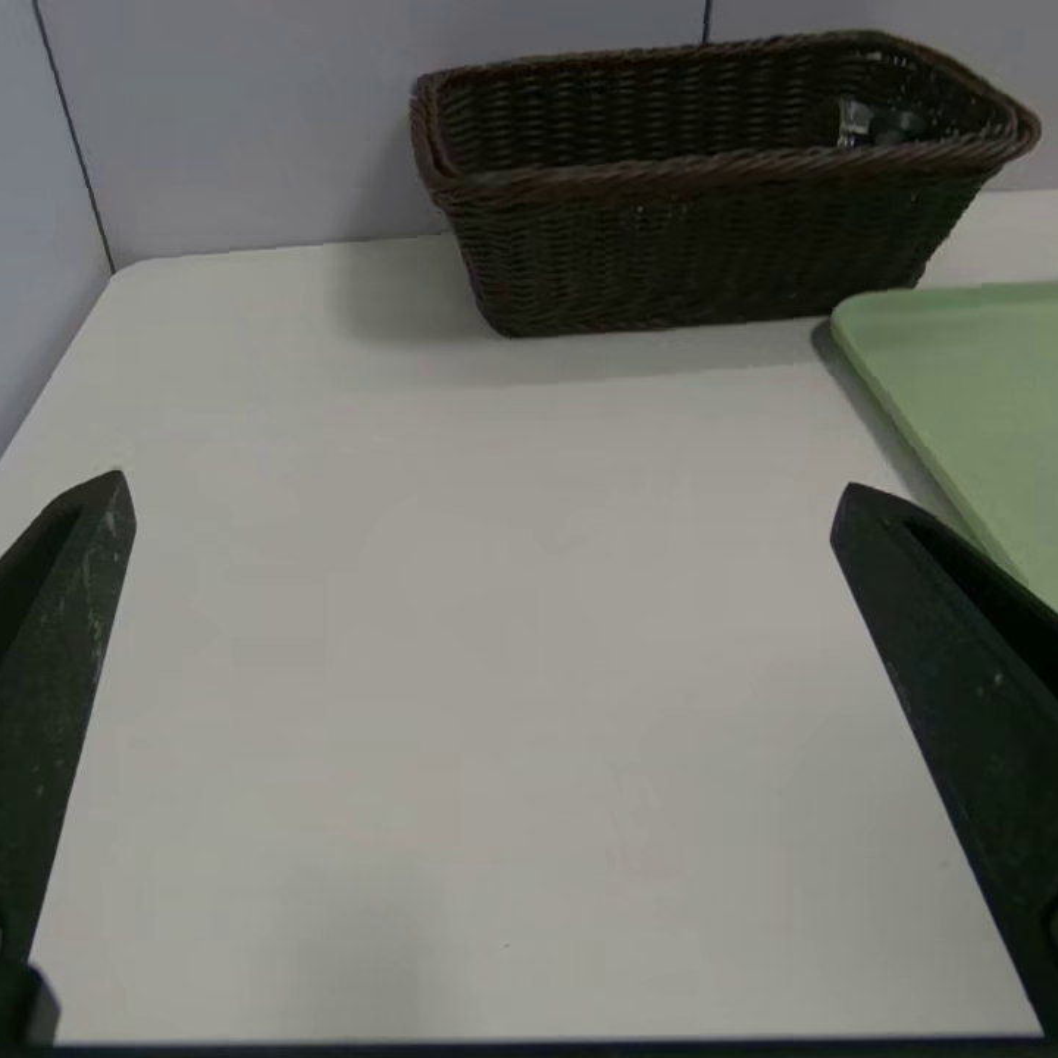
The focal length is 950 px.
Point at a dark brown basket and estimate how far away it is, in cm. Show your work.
Location: (648, 188)
Edge pixels: (438, 206), (1015, 158)
Size in pixels = sqrt((1015 - 438)^2 + (206 - 158)^2) = 579 px
Actual size: about 26.4 cm
Depth = focal length * actual size / size in pixels = 950 * 26.4 / 579 = 43.3 cm
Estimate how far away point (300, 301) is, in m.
0.589
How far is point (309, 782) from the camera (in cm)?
30.5
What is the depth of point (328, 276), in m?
0.618
